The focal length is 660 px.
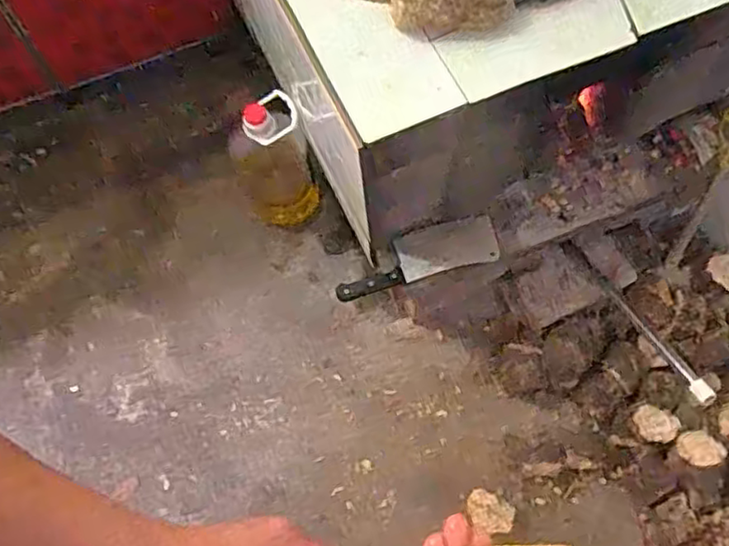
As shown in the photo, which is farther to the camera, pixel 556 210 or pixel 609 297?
pixel 609 297

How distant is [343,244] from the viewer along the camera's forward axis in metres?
1.377

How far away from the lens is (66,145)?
1.377 m

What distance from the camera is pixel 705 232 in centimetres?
120.1

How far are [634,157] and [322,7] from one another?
2.005 ft

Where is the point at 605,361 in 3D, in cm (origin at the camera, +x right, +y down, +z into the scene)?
(46.4, 17.0, 123.1)

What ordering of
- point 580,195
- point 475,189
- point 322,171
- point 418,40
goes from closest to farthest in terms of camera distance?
point 418,40 < point 475,189 < point 580,195 < point 322,171

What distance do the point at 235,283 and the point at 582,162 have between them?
28.60 inches

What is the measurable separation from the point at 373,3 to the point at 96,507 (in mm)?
696

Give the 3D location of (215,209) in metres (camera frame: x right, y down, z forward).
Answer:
(-0.301, -0.133, 1.389)

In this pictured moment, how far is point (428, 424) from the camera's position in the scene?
127.2cm

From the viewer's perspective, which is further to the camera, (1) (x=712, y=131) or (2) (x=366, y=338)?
(2) (x=366, y=338)

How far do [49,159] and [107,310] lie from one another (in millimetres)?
329

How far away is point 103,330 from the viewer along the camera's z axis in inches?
52.85

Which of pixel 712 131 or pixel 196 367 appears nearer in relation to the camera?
pixel 712 131

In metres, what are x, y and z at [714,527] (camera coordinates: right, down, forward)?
(0.624, 0.453, 1.132)

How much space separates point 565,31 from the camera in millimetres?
840

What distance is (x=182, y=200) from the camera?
138.3cm

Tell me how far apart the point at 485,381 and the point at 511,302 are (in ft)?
0.536

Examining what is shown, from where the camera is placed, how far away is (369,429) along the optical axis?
127.8cm

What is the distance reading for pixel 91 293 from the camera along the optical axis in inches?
53.97

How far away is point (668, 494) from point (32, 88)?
1.398 metres

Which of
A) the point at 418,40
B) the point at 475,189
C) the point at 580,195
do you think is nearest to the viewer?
the point at 418,40
